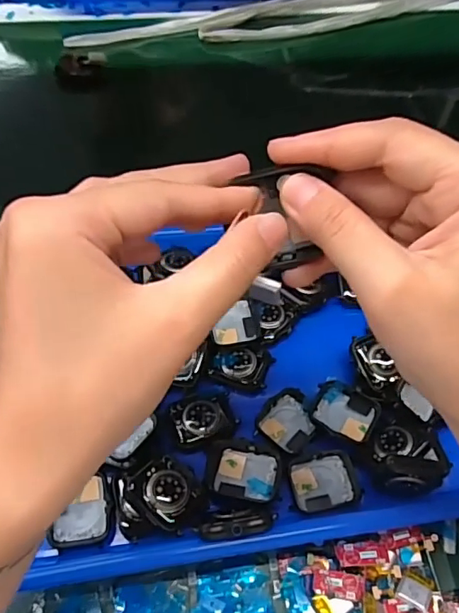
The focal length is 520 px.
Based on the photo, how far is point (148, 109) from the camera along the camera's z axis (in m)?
1.16

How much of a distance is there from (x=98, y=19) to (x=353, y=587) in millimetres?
677

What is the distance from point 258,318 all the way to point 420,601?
0.21m

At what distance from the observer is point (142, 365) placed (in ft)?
0.51

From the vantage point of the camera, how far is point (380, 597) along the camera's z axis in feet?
0.95

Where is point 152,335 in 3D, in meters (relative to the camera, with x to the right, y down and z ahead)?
(-0.023, 0.009, 0.156)

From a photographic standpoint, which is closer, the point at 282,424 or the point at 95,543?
the point at 95,543

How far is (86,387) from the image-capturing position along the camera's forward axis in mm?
150

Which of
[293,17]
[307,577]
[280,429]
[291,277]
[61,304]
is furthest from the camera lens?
[293,17]

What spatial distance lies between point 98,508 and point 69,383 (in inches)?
7.50

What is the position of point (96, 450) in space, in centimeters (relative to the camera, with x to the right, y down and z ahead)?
(-4.0, 4.3, 15.4)

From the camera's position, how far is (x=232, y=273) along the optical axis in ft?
0.55

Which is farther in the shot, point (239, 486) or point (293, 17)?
point (293, 17)

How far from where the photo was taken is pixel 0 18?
0.68m

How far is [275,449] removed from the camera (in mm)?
321

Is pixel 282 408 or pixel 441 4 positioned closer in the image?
pixel 282 408

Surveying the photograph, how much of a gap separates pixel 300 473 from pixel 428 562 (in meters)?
0.09

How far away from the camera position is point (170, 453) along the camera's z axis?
1.032 ft

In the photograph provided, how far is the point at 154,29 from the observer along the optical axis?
0.66 meters

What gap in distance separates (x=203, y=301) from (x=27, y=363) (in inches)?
2.13

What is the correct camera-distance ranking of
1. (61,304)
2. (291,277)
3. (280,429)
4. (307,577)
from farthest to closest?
(280,429) → (307,577) → (291,277) → (61,304)

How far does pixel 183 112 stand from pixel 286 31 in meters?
0.52

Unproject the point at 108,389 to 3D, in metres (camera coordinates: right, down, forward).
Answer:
(-0.035, 0.024, 0.151)
